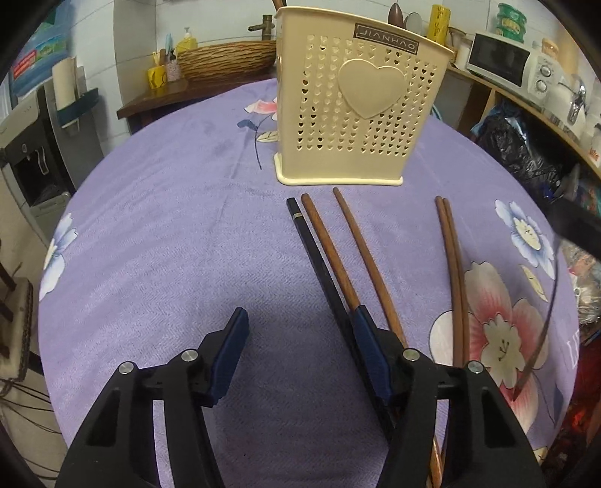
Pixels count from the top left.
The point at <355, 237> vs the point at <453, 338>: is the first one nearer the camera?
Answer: no
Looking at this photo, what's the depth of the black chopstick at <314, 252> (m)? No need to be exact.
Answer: 0.16 meters
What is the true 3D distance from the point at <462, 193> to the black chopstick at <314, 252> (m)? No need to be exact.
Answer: 0.23 meters
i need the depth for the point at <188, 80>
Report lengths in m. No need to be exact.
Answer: 0.60 meters
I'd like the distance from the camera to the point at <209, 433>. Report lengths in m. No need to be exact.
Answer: 0.08 meters
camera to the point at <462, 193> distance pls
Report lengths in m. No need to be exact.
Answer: 0.23 meters
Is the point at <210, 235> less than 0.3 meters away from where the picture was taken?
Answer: yes
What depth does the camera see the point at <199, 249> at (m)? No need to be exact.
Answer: 0.15 meters
